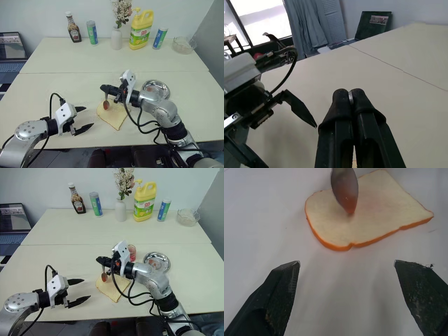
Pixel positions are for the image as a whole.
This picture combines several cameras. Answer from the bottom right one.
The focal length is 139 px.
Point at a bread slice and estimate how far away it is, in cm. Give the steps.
Location: (371, 214)
Edge pixels: (311, 230), (409, 194)
Apparent size = sqrt((409 - 311)**2 + (230 - 194)**2) = 104 px
Physical size ~ 13.9 cm
Depth = focal length * physical size / apparent size = 139 * 13.9 / 104 = 18.6 cm
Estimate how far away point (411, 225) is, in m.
0.162
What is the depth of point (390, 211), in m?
0.172
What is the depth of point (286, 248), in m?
0.165
